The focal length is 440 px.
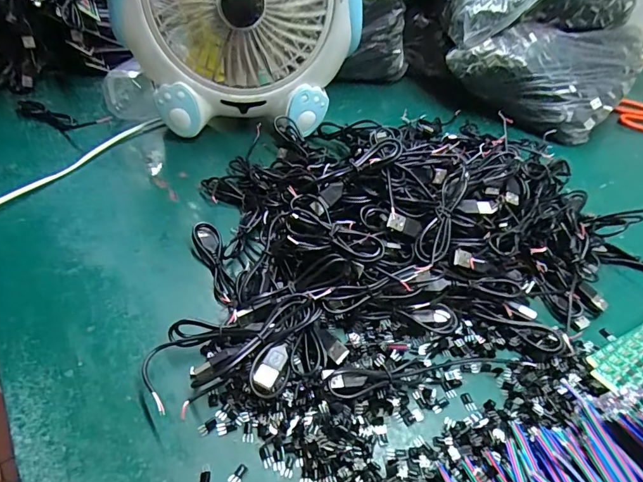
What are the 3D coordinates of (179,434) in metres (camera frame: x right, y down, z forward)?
(-0.087, 0.119, 0.267)

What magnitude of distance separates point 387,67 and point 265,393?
1.812 feet

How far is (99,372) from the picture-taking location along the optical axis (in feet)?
0.951

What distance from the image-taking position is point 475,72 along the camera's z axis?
0.600 metres

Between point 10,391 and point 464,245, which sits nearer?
point 10,391

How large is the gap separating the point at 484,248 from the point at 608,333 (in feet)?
0.415

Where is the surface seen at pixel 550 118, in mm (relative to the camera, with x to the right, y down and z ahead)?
(298, -160, 584)

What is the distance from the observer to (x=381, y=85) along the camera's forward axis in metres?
0.695

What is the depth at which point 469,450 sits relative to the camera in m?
0.274

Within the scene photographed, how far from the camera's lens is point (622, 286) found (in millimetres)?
407

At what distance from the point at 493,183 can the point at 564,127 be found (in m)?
0.247

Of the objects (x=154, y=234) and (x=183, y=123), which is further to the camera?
(x=183, y=123)

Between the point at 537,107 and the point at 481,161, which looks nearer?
the point at 481,161

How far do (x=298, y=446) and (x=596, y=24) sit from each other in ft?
2.156

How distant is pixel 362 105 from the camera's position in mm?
649

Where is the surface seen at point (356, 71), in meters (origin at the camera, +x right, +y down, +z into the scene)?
(0.051, -0.249, 0.655)

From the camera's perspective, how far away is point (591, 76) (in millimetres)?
578

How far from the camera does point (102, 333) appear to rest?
1.020ft

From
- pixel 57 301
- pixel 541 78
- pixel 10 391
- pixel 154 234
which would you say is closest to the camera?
pixel 10 391

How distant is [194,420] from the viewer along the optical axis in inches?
10.77

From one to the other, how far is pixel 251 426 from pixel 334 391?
5.6 centimetres

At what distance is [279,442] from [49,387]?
152 mm

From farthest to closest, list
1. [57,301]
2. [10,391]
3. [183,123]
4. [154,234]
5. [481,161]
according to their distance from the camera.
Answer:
[183,123] → [481,161] → [154,234] → [57,301] → [10,391]
